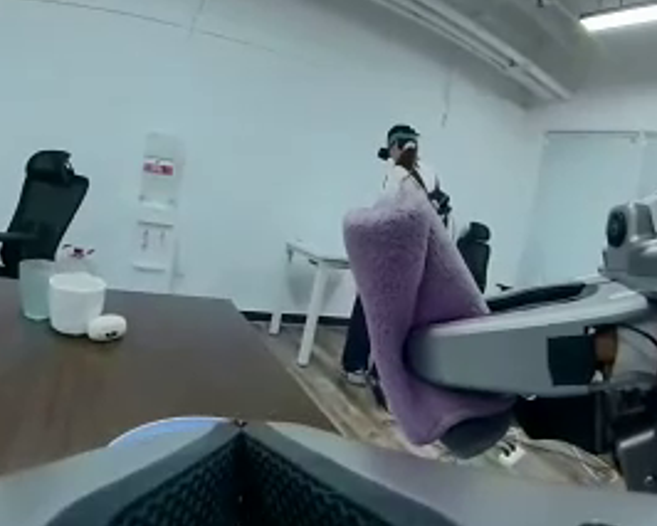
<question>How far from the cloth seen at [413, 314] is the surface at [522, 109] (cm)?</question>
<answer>576.1</answer>
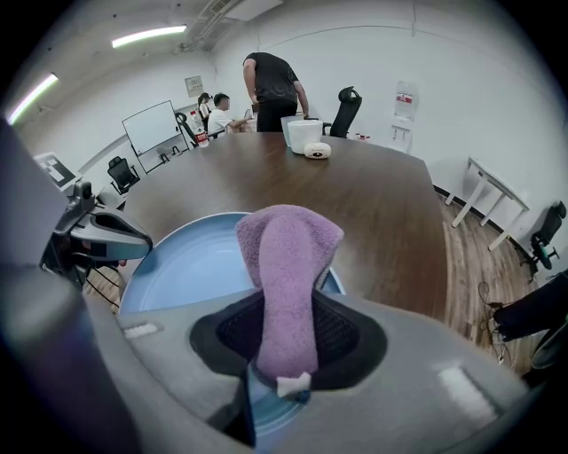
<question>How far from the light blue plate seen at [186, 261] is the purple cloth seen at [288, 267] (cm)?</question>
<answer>14.8</answer>
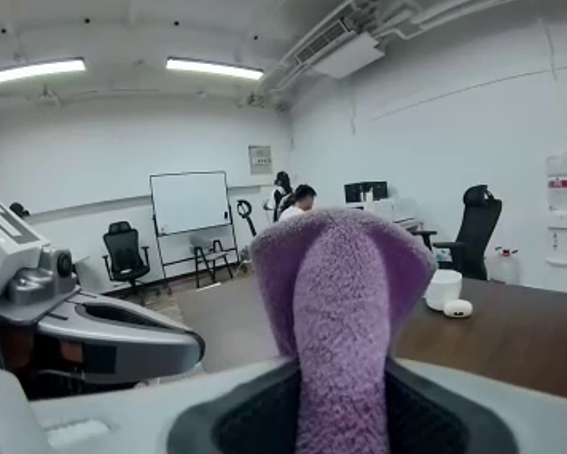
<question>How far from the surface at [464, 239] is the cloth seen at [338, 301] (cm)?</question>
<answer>217.1</answer>
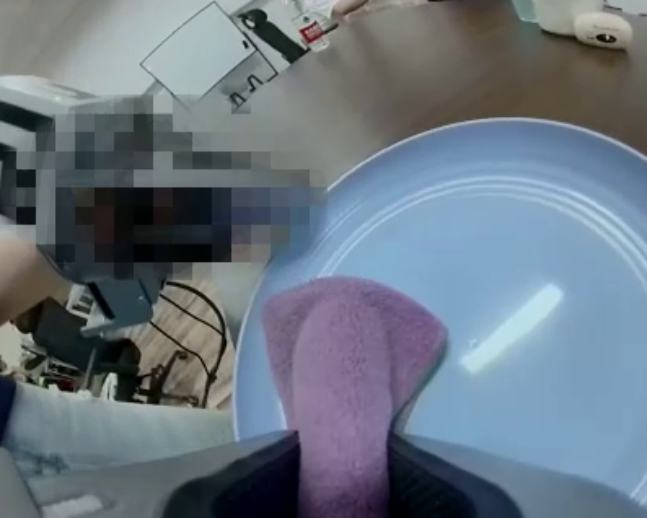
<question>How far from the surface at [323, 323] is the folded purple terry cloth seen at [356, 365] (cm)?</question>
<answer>2.3</answer>
